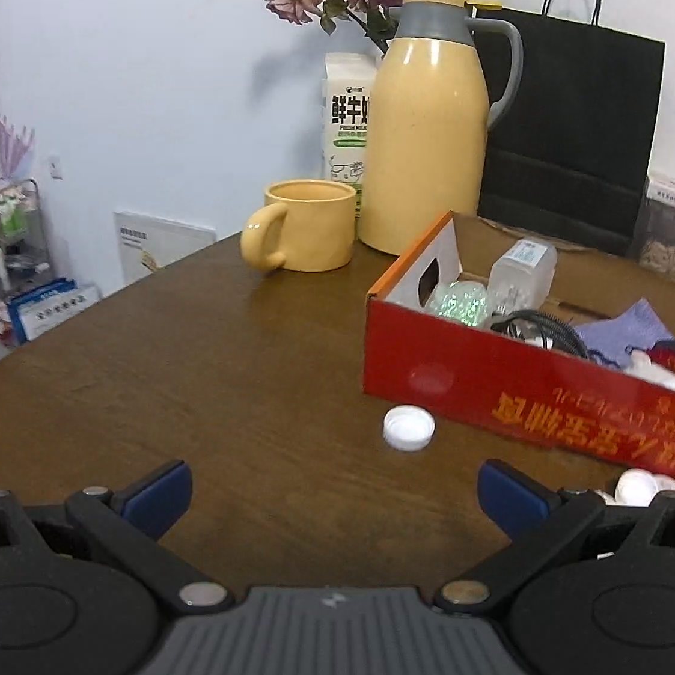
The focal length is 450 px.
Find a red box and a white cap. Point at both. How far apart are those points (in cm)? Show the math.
Red box: pixel (483, 378), depth ≈ 24.7 cm
White cap: pixel (410, 427), depth ≈ 25.7 cm
Difference across the image ≈ 5.0 cm
Depth difference = 25.7 - 24.7 = 1.0 cm
Total distance = √(difference across the image² + depth difference²) = √(5.0² + 1.0²) = 5.1 cm
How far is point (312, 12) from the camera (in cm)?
44.9
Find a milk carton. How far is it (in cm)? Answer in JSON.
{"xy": [350, 74], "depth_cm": 50.5}
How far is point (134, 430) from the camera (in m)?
0.257
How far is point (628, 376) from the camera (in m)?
0.203
